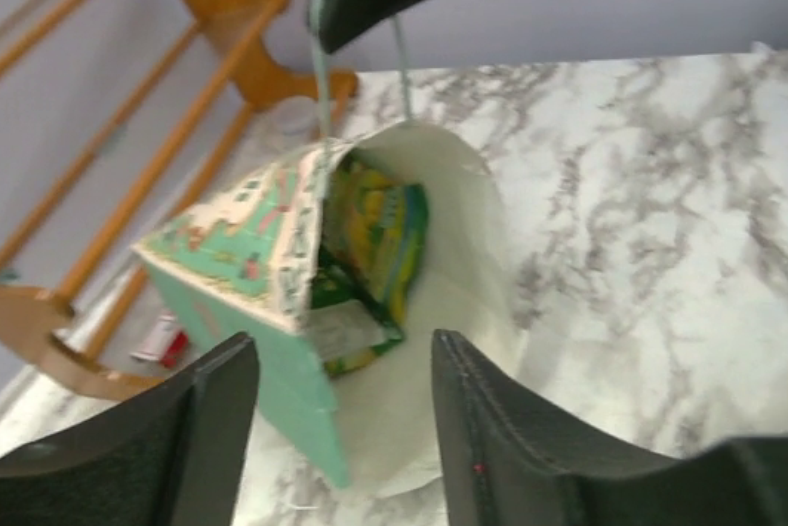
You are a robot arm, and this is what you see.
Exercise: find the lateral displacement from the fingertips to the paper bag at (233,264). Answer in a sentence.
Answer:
The side-to-side move that centers the gripper on the paper bag is 7.3 cm to the left.
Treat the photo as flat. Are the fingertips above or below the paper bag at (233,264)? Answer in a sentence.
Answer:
The fingertips appear below the paper bag at (233,264) in the photo.
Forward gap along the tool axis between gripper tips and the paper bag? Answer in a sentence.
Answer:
Along the tool axis, the paper bag sits beyond the tool tip by 14.1 cm.
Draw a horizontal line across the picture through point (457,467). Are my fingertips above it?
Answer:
Yes.
